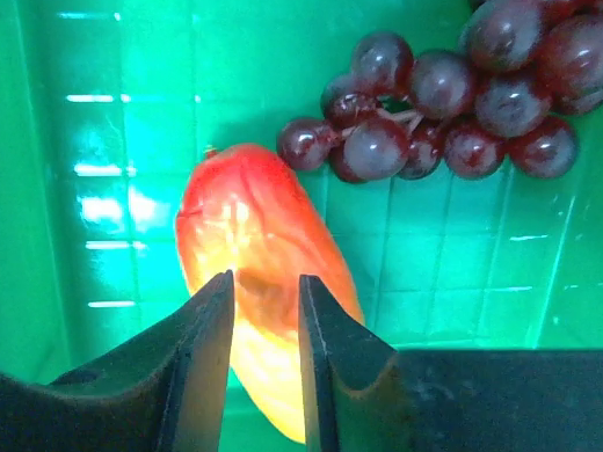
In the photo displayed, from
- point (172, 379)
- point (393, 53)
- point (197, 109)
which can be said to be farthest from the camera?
point (197, 109)

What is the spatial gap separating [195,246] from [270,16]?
8.5 centimetres

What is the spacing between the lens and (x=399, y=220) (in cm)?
21.3

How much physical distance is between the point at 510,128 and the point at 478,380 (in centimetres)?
13.0

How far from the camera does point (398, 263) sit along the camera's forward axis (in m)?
0.221

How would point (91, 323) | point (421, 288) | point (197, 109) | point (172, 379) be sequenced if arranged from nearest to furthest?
1. point (172, 379)
2. point (197, 109)
3. point (91, 323)
4. point (421, 288)

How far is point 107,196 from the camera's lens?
0.190m

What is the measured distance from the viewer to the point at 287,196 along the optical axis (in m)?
0.161

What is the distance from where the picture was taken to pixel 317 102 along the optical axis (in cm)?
18.9

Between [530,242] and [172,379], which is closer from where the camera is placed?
[172,379]

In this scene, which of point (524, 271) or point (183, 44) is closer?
point (183, 44)

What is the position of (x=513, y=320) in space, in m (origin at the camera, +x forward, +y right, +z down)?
(0.243, 0.101, 0.045)

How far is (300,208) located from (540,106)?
76mm

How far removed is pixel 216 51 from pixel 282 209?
6.4cm

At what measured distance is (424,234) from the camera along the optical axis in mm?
217

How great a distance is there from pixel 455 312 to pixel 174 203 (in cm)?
13.6

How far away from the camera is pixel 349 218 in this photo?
0.685ft

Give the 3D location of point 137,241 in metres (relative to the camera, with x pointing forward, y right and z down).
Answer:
(0.198, -0.065, 0.006)

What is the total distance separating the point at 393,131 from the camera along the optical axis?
157 millimetres

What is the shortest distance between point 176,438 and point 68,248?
0.468 feet

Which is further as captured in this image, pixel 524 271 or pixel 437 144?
pixel 524 271

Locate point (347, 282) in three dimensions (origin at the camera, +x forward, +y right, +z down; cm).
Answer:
(16.5, 1.5, 1.8)

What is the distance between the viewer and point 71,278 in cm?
19.7
